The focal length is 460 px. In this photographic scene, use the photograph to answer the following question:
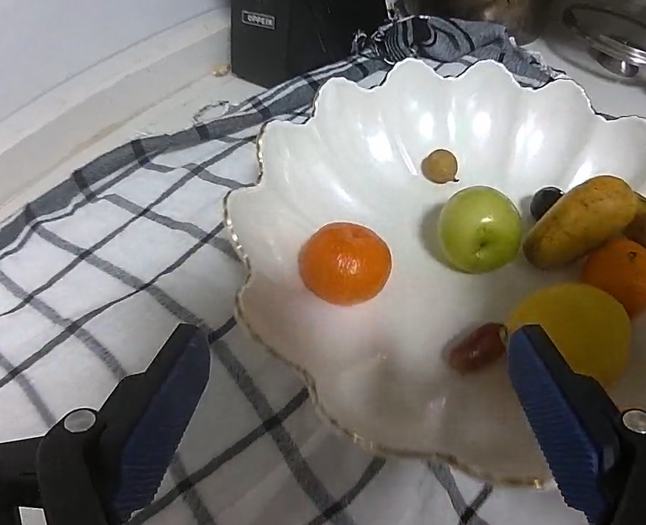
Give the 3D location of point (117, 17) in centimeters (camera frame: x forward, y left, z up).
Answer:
(34.1, 19.4, 21.6)

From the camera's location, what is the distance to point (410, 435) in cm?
16.3

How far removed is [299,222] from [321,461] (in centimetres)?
13.2

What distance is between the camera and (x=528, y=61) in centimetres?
41.3

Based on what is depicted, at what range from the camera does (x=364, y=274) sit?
229mm

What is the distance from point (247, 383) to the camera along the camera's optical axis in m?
0.233

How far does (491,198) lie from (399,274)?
0.069 meters

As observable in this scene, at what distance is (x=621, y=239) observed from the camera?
0.719 feet

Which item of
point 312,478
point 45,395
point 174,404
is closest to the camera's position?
point 174,404

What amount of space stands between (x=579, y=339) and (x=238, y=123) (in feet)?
0.984

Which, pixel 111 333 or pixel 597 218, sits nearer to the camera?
pixel 597 218

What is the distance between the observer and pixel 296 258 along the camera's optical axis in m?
0.249

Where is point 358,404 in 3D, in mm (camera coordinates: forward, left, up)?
(177, -13, -57)

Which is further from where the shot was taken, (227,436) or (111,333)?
(111,333)

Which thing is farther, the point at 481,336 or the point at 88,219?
the point at 88,219

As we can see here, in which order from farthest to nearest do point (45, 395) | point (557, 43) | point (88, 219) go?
point (557, 43)
point (88, 219)
point (45, 395)

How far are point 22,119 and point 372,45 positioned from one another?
0.349m

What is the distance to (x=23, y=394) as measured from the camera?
8.90 inches

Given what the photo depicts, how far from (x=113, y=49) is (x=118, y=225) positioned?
0.596 ft

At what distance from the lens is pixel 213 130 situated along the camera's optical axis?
35.3 cm

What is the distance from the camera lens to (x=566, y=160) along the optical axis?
11.41 inches

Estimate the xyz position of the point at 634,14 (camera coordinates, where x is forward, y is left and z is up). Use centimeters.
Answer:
(44.5, -42.6, 33.0)

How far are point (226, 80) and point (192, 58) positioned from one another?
1.68 inches
